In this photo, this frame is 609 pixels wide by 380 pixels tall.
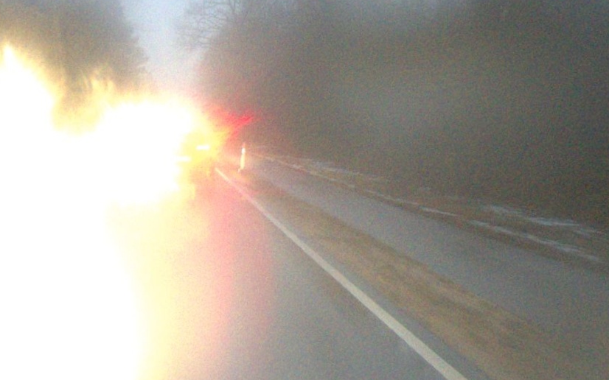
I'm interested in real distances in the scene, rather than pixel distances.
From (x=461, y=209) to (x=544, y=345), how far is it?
56.7ft

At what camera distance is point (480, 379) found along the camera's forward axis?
24.7 ft

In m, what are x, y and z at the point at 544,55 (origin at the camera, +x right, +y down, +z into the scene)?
(7.84, -4.23, 39.74)

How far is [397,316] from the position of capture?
10.3 metres

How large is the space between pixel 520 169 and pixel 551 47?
9.51 meters

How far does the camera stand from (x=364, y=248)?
56.2ft

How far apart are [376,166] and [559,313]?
40.5m

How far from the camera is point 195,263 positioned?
28543mm

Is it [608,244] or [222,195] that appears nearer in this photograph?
[608,244]

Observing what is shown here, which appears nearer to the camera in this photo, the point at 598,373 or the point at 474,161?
the point at 598,373

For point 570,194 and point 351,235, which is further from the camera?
point 570,194

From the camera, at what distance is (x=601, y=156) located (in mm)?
27591

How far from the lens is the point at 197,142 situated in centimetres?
2853

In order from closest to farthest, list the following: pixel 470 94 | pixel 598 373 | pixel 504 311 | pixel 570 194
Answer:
1. pixel 598 373
2. pixel 504 311
3. pixel 570 194
4. pixel 470 94

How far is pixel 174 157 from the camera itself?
28472 millimetres

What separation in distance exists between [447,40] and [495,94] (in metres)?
6.80

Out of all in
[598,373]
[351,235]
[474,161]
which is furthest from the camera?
[474,161]

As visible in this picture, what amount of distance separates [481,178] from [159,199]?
10738 millimetres

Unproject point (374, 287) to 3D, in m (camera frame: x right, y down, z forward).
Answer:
(0.66, 0.88, 11.52)

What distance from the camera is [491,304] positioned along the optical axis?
11.7 m

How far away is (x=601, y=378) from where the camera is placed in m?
8.21

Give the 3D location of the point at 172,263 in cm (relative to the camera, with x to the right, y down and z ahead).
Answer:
(-318, 167, 2848)

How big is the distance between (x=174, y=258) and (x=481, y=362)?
20223 millimetres
